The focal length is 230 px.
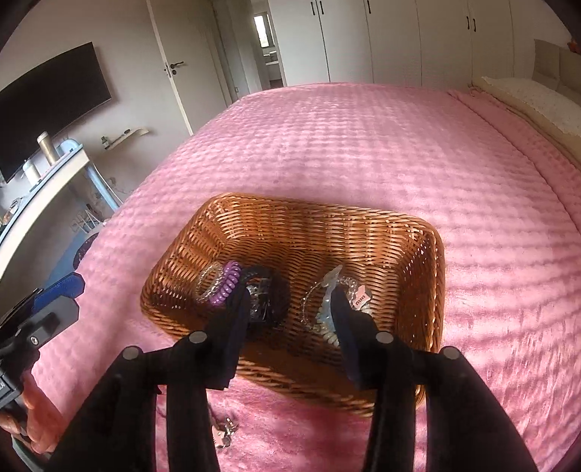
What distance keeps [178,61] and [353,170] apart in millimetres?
2189

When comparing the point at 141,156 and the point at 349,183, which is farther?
the point at 141,156

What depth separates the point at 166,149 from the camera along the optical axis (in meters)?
1.724

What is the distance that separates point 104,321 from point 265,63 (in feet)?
14.581

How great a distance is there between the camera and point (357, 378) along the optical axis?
69 millimetres

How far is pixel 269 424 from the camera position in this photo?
0.160 metres

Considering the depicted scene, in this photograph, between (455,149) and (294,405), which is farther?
(455,149)

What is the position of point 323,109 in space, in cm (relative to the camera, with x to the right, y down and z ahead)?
(10.7, -40.9, 66.9)

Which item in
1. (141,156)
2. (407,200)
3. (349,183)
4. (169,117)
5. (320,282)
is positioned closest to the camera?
(320,282)

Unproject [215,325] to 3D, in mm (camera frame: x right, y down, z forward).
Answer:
(-31, 36, 86)

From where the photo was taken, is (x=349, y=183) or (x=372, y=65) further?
(x=372, y=65)

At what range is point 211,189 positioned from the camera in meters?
0.436

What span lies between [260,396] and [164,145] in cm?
208.2

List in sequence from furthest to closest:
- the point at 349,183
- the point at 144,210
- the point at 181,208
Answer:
the point at 144,210 → the point at 181,208 → the point at 349,183

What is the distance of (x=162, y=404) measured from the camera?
0.176 m

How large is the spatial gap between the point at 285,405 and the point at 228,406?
0.184ft

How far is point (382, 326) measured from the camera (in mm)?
202

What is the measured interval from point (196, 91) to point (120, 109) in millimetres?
904

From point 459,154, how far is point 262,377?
553 millimetres

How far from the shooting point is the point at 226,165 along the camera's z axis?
0.491 metres

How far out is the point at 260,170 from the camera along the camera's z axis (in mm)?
446

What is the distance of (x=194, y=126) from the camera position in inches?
76.70

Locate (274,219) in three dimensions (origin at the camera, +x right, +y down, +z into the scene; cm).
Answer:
(-2.0, -2.1, 28.9)
